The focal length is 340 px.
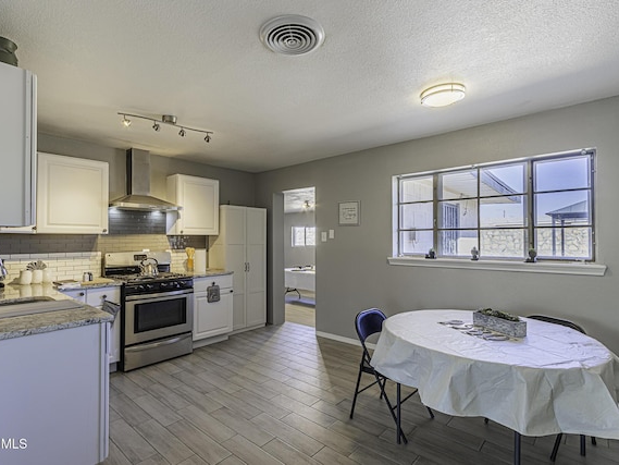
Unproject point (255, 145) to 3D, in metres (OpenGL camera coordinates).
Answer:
(-0.66, 1.05, -4.02)

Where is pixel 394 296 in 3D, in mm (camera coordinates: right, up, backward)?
(988, -750, -3965)

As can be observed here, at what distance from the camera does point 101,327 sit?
1.90 m

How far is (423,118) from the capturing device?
10.4 feet

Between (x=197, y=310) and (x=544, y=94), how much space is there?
4.07 meters

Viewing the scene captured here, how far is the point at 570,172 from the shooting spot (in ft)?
9.97

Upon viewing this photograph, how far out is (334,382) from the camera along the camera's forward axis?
319cm

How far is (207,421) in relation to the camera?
8.19 feet

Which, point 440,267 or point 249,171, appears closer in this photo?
point 440,267

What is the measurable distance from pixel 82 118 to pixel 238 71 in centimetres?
181

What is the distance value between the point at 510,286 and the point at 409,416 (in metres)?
1.54

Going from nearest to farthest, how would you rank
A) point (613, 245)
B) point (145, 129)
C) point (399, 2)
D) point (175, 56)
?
point (399, 2)
point (175, 56)
point (613, 245)
point (145, 129)

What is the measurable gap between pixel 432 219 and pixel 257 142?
2198mm

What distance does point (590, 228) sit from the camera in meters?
2.92

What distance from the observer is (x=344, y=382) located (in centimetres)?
320

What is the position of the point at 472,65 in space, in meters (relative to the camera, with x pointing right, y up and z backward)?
(1.06, 1.08, -2.22)

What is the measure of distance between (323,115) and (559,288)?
254 cm

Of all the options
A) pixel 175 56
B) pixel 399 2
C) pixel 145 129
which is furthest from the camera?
pixel 145 129

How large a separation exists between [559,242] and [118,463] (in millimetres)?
3808

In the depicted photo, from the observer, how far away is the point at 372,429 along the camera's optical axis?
2.43 m

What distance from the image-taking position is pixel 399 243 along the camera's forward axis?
13.5 feet

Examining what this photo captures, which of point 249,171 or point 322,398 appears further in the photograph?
point 249,171

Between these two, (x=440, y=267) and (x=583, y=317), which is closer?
(x=583, y=317)
